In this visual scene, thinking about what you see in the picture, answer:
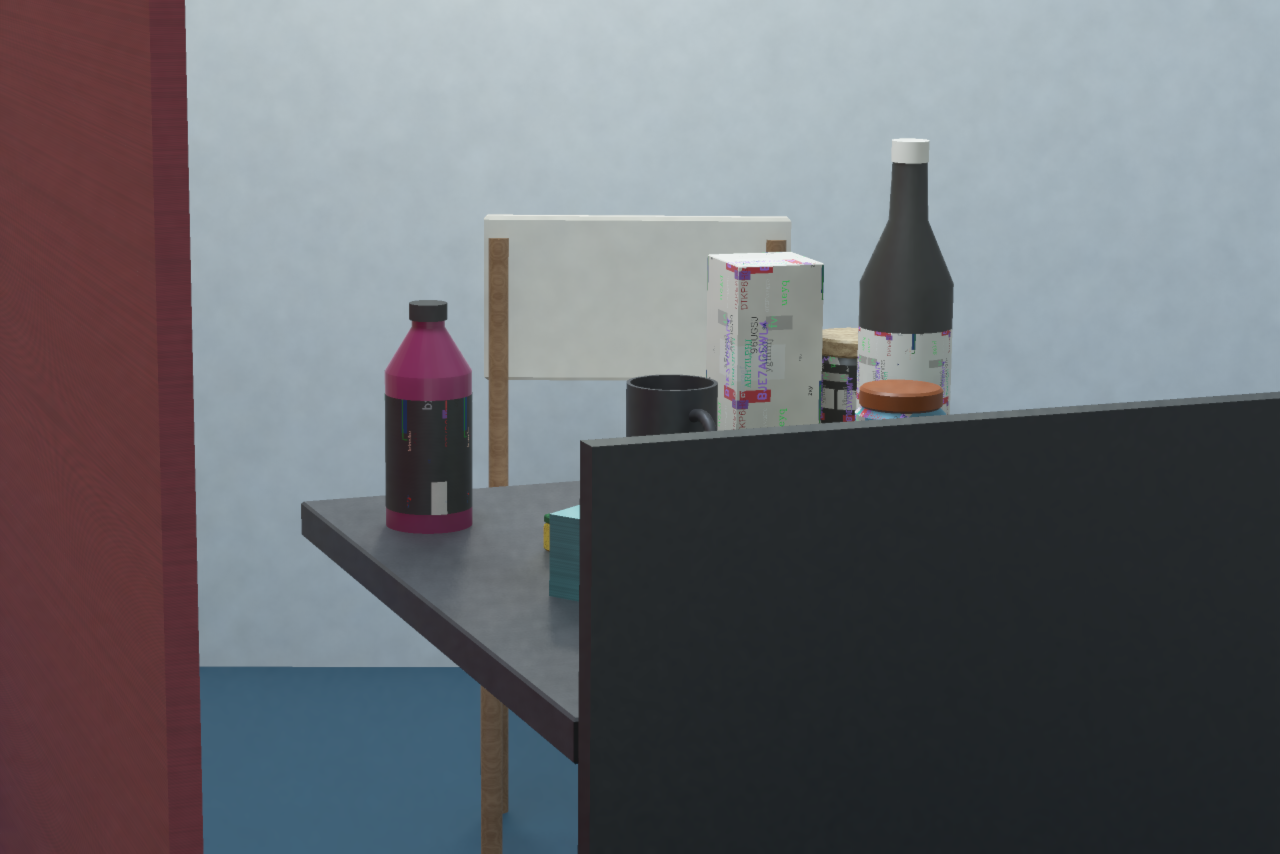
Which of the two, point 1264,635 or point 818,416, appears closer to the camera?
point 1264,635

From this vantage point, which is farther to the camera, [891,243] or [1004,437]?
[891,243]

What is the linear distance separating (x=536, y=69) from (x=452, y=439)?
239.5 cm

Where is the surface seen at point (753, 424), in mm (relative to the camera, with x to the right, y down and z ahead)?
(93, -2, 2295)

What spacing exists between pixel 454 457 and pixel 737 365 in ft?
0.834

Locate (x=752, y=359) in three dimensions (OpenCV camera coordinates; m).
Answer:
(0.092, -0.055, 2.284)

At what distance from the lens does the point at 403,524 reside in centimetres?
219.5

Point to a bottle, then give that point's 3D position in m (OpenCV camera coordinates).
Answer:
[428,428], at (-0.164, 0.001, 2.175)

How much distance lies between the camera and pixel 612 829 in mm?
1680

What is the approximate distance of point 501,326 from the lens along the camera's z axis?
12.573ft

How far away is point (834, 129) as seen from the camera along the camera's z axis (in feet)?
14.888

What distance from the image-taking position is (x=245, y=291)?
4.564m

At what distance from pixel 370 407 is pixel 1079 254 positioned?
1191 mm

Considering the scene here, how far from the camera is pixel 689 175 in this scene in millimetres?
4546

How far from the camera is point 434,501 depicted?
86.10 inches

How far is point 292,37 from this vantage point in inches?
176.62

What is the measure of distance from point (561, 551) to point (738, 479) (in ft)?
1.153

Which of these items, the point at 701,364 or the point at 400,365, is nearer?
the point at 400,365
